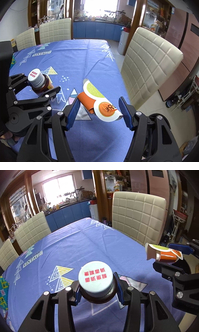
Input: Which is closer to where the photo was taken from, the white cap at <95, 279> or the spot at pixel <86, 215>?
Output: The white cap at <95, 279>.
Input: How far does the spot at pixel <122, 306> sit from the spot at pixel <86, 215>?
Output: 331.0cm.
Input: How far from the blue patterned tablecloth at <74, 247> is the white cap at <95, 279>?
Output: 26.8cm.
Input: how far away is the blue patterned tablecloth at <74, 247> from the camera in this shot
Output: 30.4cm.
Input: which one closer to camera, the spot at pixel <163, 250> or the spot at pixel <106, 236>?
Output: The spot at pixel <163, 250>.
